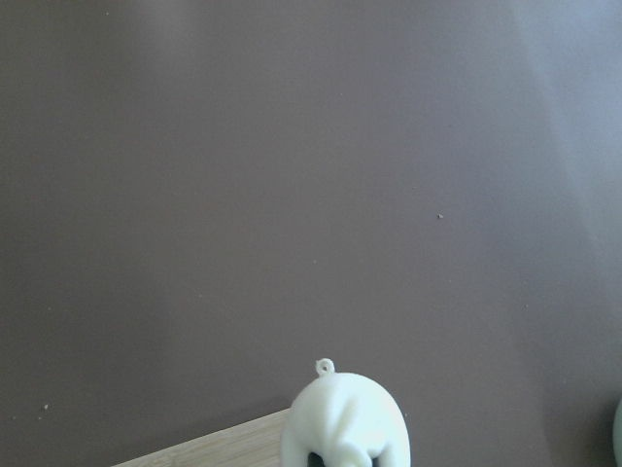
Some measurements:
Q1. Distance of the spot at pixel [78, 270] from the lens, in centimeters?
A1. 26.2

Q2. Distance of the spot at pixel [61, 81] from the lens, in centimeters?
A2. 28.2

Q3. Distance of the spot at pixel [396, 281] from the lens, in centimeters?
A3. 32.1

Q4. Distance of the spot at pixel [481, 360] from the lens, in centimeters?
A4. 32.7

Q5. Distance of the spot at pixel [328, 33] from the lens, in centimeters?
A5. 35.0

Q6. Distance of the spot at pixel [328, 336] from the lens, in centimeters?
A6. 29.8

